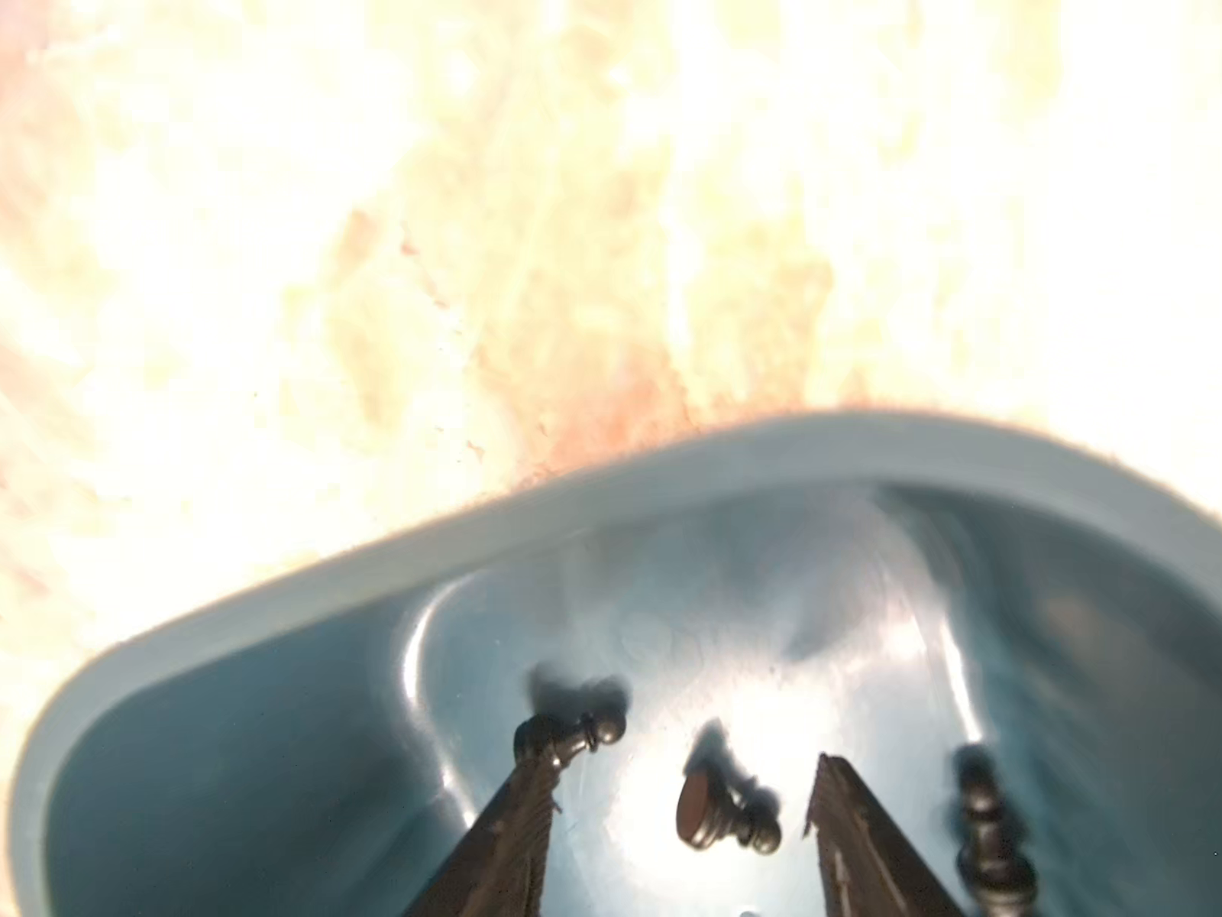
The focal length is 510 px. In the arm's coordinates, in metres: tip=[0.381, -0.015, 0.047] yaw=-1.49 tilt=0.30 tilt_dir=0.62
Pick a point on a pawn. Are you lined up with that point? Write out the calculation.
Pawn: pixel (589, 730)
Going straight down, the gripper lands at: (694, 691)
Offset right in the picture ≈ -0.024 m
Offset up in the picture ≈ -0.007 m
Picture right, in the arm's axes = (cos(yaw), sin(yaw)) = (cos(-1.49), sin(-1.49)) = (0.081, -0.997)
Picture up, in the arm's axes = (-sin(yaw), cos(yaw)) = (0.997, 0.081)
Move = offset right * picture right + offset up * picture up = -0.024 * (0.081, -0.997) + (-0.007) * (0.997, 0.081) = (-0.009, 0.023) m
New position = tip + move = (0.381, -0.015) + (-0.009, 0.023) = (0.372, 0.008) m
Distance to move = sqrt((-0.009)^2 + 0.023^2) = 0.025 m
Lined up (within 0.02 m)? 0.025 >= 0.02, so no
